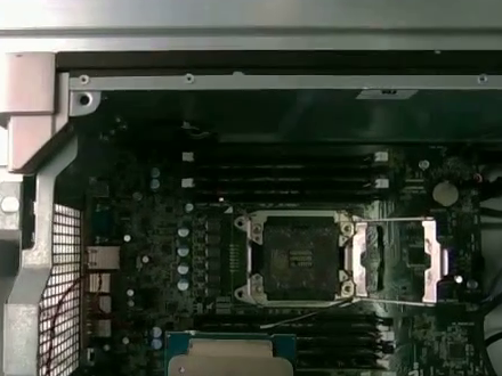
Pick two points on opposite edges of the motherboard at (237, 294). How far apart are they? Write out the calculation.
True size ≈ 29.7 cm
Edge pixels: (89, 290), (477, 301)
Size in pixels = sqrt((477 - 89)^2 + (301 - 290)^2) = 388 px
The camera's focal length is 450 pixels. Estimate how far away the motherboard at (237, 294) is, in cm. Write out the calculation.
Distance = focal length * true size / size in pixels = 450 * 29.7 / 388 = 34.4 cm
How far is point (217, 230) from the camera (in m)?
0.35
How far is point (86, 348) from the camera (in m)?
0.33
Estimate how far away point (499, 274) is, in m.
0.36
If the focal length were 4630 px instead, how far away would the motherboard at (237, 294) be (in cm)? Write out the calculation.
Distance = focal length * true size / size in pixels = 4630 * 29.7 / 388 = 354.4 cm
